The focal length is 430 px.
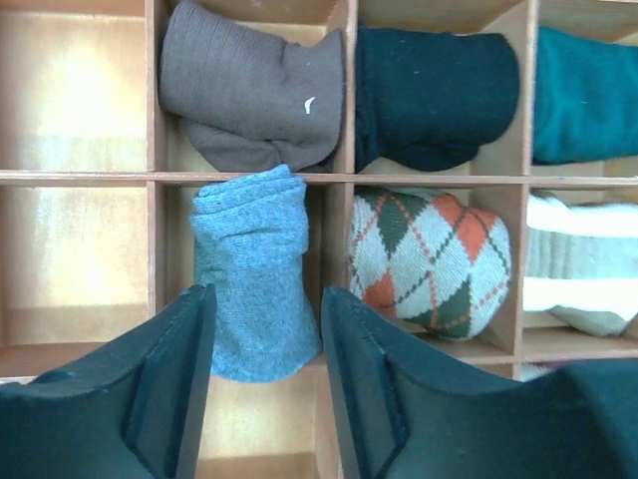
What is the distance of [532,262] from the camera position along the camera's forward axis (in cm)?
21.4

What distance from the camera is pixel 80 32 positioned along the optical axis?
0.198 m

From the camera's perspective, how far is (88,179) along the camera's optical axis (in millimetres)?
163

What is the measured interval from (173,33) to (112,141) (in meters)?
0.066

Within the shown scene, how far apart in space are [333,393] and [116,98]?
172 mm

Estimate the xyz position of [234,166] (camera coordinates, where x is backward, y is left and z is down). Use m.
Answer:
(-0.206, 0.041, -0.035)

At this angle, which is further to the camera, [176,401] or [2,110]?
[2,110]

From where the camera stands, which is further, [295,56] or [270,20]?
[270,20]

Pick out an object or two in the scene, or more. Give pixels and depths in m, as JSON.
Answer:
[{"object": "tray", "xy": [46, 177], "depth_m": 0.160}, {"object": "grey sock", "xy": [254, 263], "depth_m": 0.177}]

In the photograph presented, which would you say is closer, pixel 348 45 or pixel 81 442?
pixel 81 442

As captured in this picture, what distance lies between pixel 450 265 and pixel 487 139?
0.068 m

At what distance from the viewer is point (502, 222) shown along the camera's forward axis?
21.6cm

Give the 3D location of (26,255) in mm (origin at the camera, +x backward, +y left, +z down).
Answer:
(-200, 145, 8)

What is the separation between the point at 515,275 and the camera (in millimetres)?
209

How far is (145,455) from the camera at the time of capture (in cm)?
7.1

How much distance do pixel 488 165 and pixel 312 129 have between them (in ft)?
0.330

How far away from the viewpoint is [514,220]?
209 millimetres

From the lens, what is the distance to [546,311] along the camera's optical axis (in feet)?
0.762
